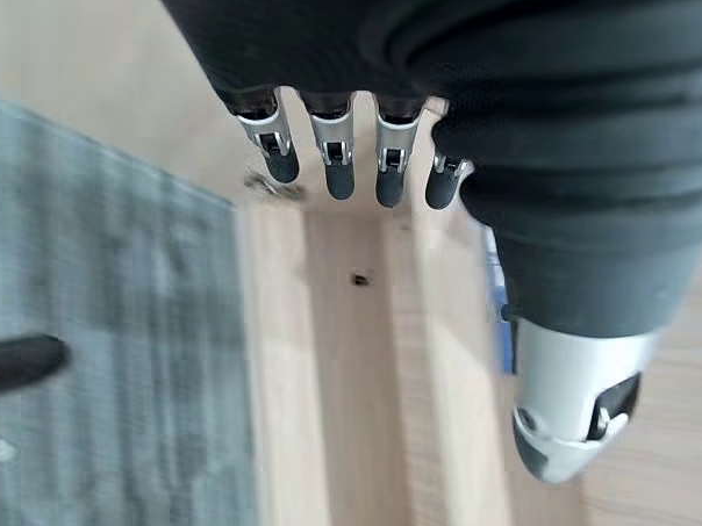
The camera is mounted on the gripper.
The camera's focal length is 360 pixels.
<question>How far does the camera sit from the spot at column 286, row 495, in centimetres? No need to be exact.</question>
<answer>62</answer>
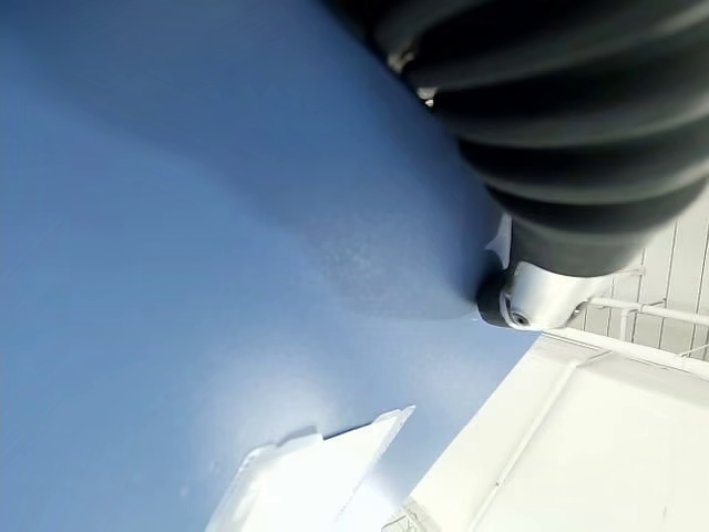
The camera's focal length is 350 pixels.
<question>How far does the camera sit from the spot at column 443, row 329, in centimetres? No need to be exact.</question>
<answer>12</answer>
